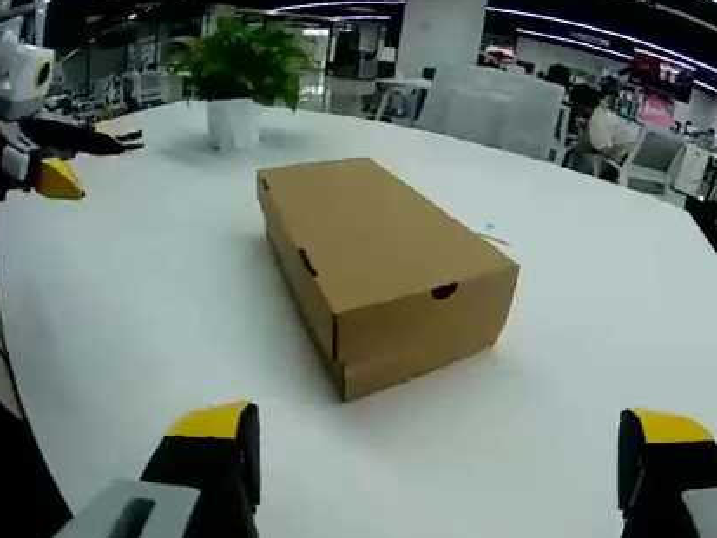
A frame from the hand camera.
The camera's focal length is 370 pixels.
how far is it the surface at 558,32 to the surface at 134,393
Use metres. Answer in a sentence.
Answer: As the crow flies, the surface at 558,32 to the surface at 134,393 is 6.525 metres.
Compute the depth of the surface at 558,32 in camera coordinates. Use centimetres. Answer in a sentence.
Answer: From the viewpoint of this photo, the surface at 558,32 is 429.5 centimetres away.
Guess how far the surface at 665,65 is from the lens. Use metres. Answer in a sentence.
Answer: The surface at 665,65 lies at roughly 1.870 metres from the camera.
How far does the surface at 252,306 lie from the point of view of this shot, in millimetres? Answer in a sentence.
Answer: The z-distance from the camera to the surface at 252,306 is 363 millimetres.
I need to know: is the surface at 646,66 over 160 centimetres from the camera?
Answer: yes
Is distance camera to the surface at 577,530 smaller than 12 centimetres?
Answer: no
